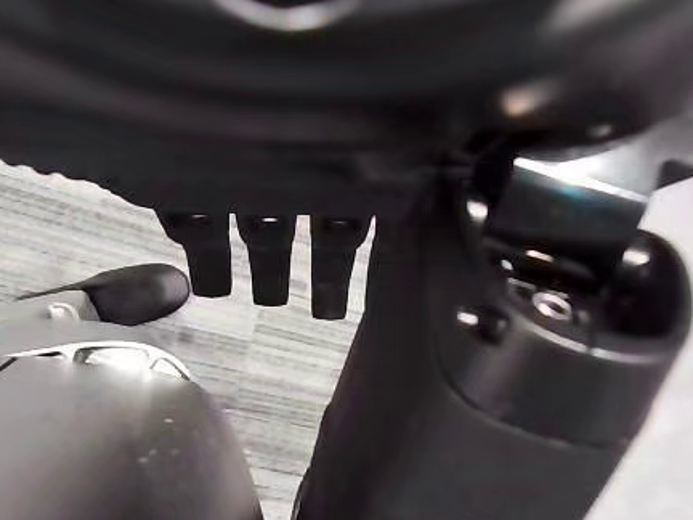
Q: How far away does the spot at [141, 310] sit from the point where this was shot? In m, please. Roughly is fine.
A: ~0.45 m
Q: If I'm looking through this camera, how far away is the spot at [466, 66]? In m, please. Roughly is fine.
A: ~0.05 m
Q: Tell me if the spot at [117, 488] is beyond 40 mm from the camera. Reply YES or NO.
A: YES
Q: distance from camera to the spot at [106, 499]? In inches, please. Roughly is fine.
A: ~4 in
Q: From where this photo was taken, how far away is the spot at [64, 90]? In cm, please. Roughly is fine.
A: ~5 cm
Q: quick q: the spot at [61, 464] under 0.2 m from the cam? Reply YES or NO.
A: YES
